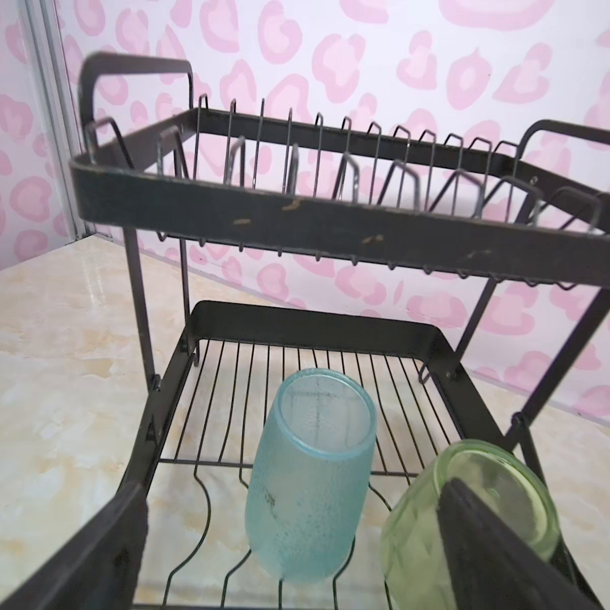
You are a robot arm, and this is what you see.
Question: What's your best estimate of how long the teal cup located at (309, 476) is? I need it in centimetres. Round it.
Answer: 13

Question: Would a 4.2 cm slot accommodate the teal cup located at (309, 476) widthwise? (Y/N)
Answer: N

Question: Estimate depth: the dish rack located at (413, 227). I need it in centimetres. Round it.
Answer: 12

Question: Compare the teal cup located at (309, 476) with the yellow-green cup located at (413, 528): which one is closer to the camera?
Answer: teal cup

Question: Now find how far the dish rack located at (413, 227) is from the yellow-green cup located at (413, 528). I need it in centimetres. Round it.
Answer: 18

